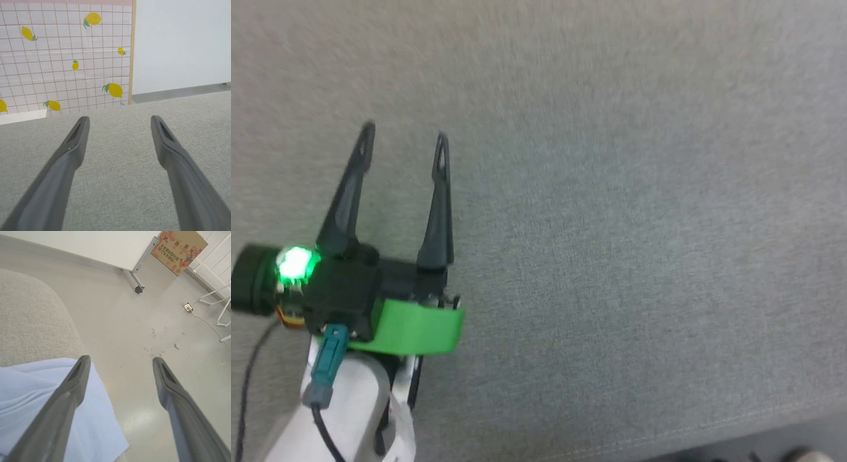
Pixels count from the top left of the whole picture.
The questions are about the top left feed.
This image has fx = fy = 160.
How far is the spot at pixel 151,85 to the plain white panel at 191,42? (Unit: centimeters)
40.1
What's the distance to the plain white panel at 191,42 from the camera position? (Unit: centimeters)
107.4
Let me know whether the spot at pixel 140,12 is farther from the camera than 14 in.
yes
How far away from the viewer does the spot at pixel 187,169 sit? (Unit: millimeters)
73
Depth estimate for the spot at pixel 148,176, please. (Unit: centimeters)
19.0
